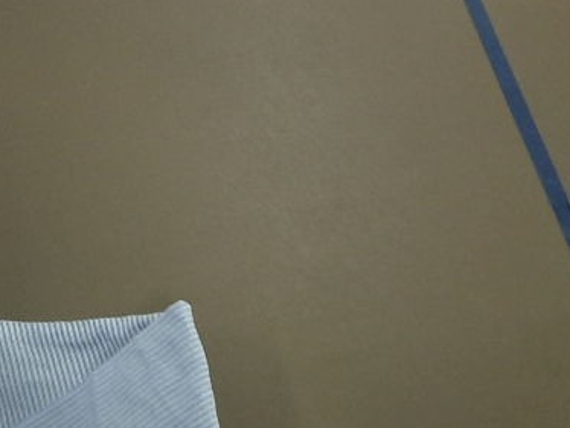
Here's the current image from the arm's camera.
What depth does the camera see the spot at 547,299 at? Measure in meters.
0.341 m
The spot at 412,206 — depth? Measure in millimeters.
361 mm
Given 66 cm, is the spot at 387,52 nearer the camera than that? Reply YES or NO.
YES
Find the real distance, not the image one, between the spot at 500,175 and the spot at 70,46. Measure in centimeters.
24.3 cm
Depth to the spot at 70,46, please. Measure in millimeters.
397 mm
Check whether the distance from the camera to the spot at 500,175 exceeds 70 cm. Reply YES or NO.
NO
